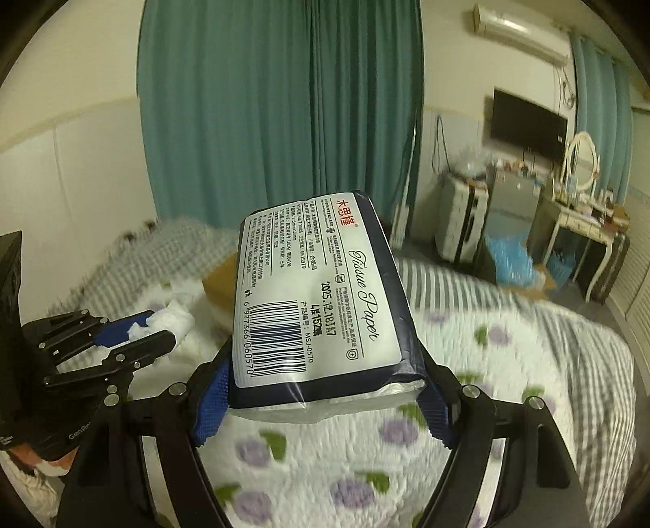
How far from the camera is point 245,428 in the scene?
0.871 ft

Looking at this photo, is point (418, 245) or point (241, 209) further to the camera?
point (418, 245)

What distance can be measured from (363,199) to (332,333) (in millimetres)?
69

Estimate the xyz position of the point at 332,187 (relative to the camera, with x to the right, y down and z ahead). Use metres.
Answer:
(0.070, -0.765, 2.153)

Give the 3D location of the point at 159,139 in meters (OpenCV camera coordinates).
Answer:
(-0.628, -0.506, 0.701)

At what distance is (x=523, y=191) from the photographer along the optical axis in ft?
4.045

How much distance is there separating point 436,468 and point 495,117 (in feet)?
6.875

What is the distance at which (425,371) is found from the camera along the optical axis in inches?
3.14

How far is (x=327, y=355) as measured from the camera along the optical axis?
8.2 cm

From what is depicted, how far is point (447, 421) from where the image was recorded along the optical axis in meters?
0.061

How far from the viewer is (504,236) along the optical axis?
1423 millimetres

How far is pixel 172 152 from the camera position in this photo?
0.791m

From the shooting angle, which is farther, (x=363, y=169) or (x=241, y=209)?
(x=363, y=169)

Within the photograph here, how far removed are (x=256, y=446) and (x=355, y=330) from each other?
0.269 metres

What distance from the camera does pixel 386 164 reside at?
1.914 m

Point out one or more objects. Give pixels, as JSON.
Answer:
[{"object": "box", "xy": [221, 284]}, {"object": "mirror", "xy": [582, 157]}, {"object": "wall television", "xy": [528, 122]}]

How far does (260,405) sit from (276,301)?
0.040 metres

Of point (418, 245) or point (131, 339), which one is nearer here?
point (131, 339)
